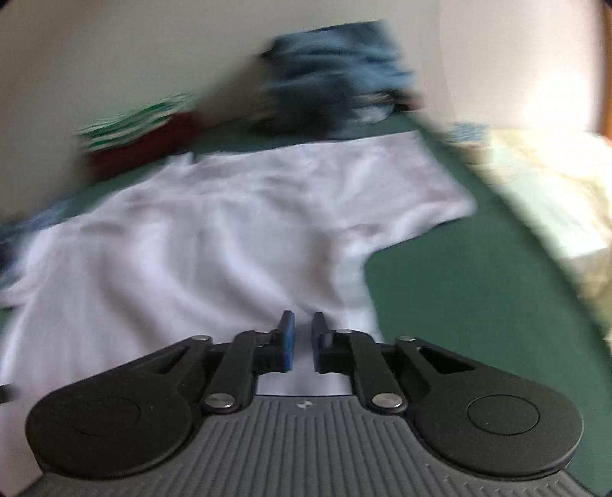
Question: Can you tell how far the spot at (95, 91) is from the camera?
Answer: Around 19.5 in.

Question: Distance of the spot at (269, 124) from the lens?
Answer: Depth: 17.9 in.

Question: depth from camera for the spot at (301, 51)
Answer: 14.5 in.

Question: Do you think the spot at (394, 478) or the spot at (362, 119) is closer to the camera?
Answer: Closer: the spot at (394, 478)

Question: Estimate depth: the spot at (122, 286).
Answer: I'd estimate 8.6 in.

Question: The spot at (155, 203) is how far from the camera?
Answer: 12.6 in or so.

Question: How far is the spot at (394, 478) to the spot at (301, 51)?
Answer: approx 19.1 in

